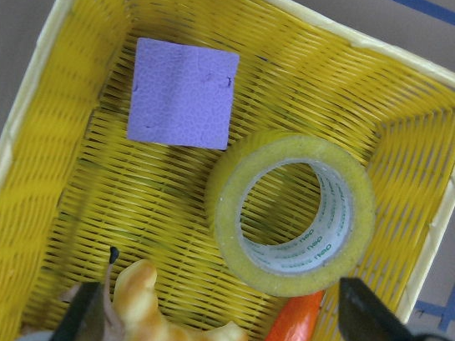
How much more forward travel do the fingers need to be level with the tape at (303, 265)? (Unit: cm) 11.4
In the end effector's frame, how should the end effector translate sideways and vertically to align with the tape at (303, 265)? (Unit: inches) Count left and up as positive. -2.7, -1.5
